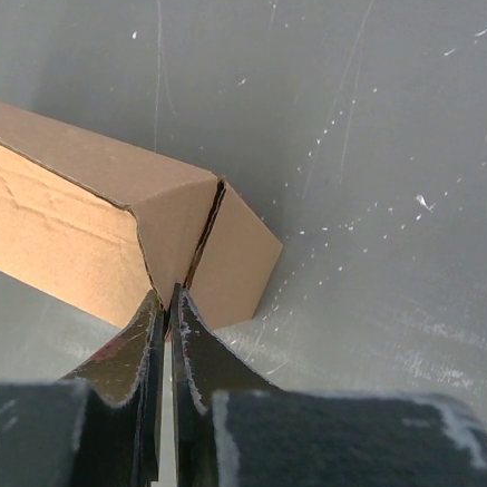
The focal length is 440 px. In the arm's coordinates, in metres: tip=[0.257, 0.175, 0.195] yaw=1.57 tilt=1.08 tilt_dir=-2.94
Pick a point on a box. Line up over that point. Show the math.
Box: pixel (95, 218)
Going straight down, the gripper lands at: (240, 304)
Error right in the image ≈ -0.027 m
Error up in the image ≈ 0.028 m
Image right, in the arm's axes = (cos(yaw), sin(yaw)) = (cos(1.57), sin(1.57)) = (0.001, 1.000)
Image up, in the arm's axes = (-sin(yaw), cos(yaw)) = (-1.000, 0.001)
Move = error right × image right + error up × image up = -0.027 × (0.001, 1.000) + 0.028 × (-1.000, 0.001) = (-0.028, -0.027) m
New position = tip + move = (0.257, 0.175) + (-0.028, -0.027) = (0.229, 0.148) m
Distance to move = √((-0.028)² + (-0.027)²) = 0.039 m
Lined up before the move (within 0.02 m)? 0.039 ≥ 0.02, so no
